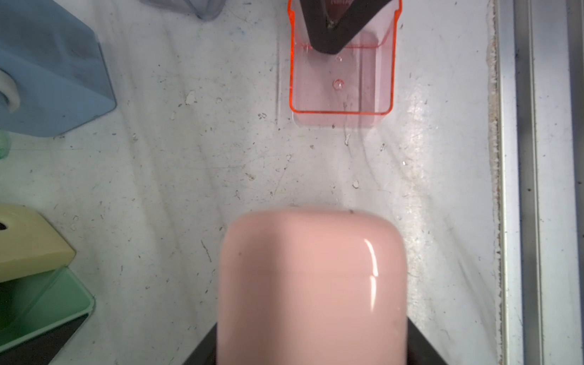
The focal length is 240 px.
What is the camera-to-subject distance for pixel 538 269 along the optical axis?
0.404 feet

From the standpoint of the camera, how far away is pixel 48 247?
0.14 metres

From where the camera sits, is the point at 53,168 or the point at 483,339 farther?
the point at 53,168

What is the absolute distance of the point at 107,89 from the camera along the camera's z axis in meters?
0.15

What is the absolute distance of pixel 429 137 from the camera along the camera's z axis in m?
0.13

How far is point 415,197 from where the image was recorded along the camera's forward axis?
131 millimetres

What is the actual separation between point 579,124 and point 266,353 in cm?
19.3

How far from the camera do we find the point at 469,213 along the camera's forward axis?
0.418 feet

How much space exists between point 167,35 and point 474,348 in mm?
246

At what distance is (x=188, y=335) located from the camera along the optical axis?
0.14 m

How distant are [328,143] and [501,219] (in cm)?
10.3

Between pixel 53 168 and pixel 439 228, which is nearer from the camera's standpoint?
pixel 439 228

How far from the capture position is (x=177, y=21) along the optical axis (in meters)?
0.15

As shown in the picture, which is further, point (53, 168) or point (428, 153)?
point (53, 168)

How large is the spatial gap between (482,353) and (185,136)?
7.91 inches

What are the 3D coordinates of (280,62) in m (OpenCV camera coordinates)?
(-0.007, -0.068, 0.144)

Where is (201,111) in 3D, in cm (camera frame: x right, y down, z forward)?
(-5.4, -4.0, 14.7)

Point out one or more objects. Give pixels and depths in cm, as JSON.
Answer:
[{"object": "pink pencil sharpener", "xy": [312, 288], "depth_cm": 5.8}, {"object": "tray", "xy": [342, 91], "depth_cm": 13.9}]
